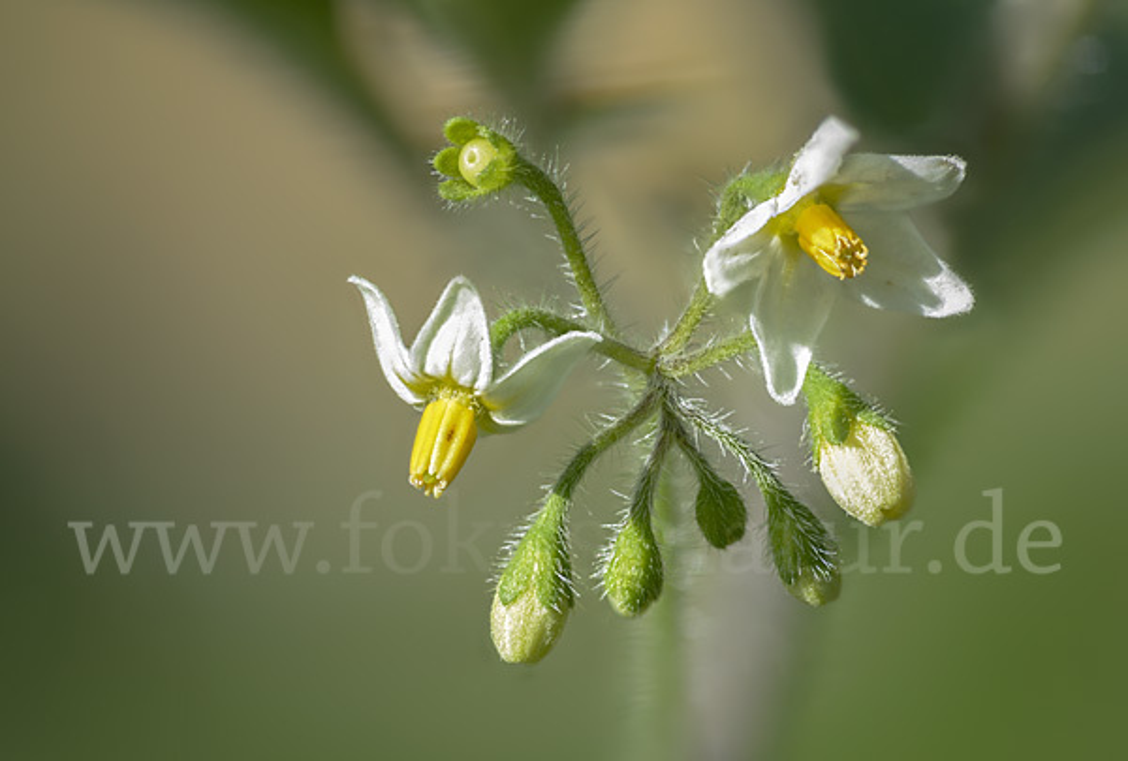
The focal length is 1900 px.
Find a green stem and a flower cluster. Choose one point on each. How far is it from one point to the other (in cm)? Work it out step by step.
Green stem: at (568, 241), depth ≈ 7.2 cm
Flower cluster: at (784, 314), depth ≈ 7.0 cm
Gap across the image ≈ 0.8 cm
Depth gap = 7.2 − 7.0 = 0.2 cm
Distance = √(gap across the image² + depth gap²) = √(0.8² + 0.2²) = 0.8 cm
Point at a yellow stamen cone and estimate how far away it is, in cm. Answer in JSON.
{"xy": [442, 444], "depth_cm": 6.8}
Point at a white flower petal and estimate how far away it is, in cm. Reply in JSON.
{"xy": [790, 318], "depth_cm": 7.0}
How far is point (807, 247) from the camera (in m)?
0.068
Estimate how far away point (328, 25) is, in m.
0.095
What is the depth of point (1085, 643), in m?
0.095
